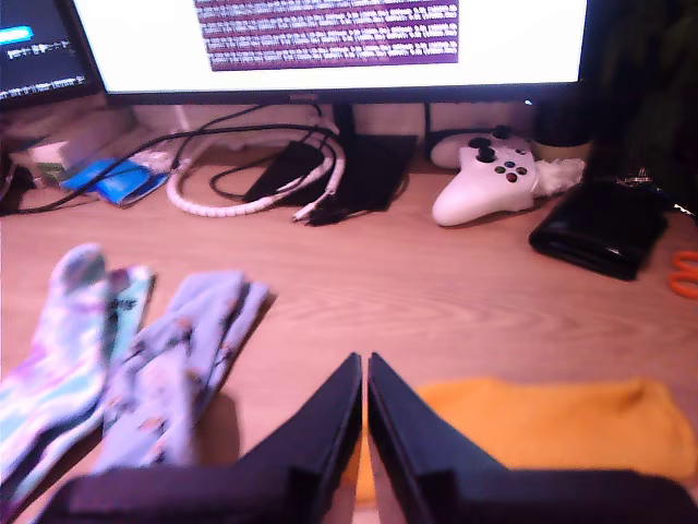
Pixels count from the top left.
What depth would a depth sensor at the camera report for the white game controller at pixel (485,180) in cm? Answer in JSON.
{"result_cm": 47.9}
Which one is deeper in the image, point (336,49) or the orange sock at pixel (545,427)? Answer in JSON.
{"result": "point (336,49)"}
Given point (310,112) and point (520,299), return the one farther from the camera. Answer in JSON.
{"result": "point (310,112)"}
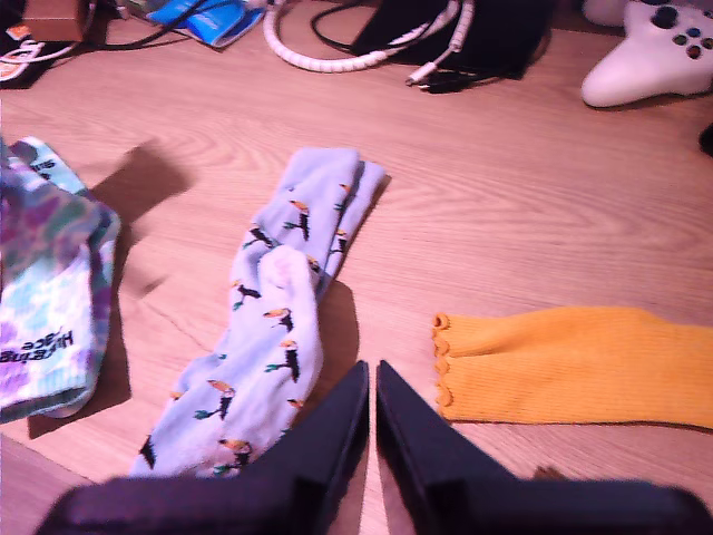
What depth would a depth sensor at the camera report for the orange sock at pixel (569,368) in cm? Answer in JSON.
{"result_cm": 28.9}
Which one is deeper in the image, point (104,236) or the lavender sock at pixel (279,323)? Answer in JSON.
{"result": "point (104,236)"}
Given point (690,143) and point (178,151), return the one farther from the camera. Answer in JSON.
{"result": "point (178,151)"}
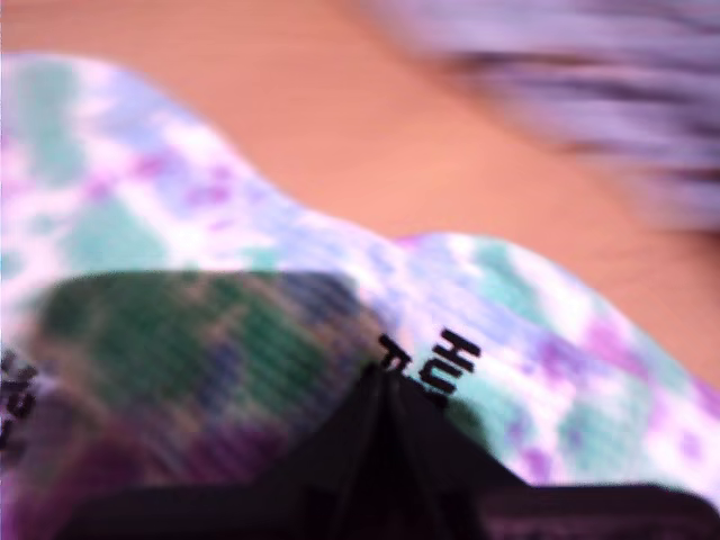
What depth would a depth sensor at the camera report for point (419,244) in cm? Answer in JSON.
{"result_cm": 14.4}
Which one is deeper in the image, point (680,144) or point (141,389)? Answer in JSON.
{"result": "point (680,144)"}
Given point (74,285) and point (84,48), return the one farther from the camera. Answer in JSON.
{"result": "point (84,48)"}
